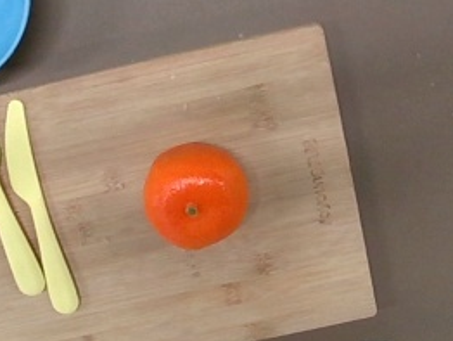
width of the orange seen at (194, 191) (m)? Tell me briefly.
I'd estimate 0.074 metres.
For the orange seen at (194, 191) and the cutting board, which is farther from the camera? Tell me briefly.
The cutting board lies farther out.
